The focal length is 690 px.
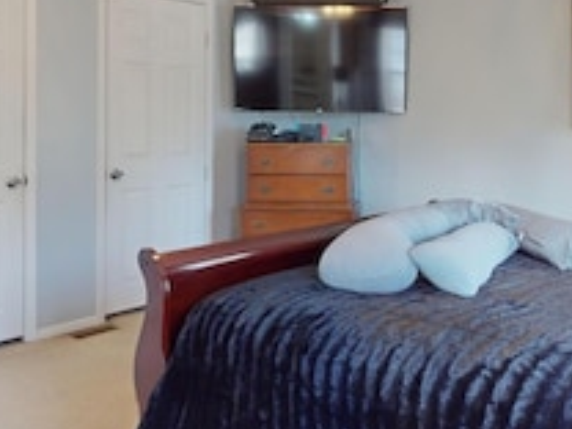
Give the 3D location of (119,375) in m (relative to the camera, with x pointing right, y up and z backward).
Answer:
(-0.78, -0.77, -3.41)

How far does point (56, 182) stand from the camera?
158 inches

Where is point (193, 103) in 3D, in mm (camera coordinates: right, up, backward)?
(-598, 751, -4654)

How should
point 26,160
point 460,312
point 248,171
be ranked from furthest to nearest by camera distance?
1. point 248,171
2. point 26,160
3. point 460,312

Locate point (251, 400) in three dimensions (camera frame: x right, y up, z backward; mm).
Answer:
(-75, -446, -1686)

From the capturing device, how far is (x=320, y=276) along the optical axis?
1.99 meters

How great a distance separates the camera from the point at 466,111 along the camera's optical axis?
425 cm

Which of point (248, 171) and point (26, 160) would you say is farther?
point (248, 171)

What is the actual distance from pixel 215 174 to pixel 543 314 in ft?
11.3

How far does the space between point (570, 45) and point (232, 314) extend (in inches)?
111

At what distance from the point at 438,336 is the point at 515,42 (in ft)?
9.74

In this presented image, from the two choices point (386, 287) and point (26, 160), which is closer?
point (386, 287)

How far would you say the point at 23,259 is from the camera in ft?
12.8

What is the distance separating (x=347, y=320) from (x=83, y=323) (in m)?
2.90

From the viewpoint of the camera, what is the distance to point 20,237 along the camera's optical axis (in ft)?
12.8

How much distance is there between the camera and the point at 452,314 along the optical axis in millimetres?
1648

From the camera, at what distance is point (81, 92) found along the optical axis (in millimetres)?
4063

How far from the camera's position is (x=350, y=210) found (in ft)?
15.0

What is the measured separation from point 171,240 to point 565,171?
2.51m

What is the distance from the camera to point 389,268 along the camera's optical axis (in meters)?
1.86

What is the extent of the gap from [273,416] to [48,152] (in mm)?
2790

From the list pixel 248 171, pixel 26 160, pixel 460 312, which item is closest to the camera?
pixel 460 312

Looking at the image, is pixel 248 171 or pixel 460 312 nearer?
pixel 460 312
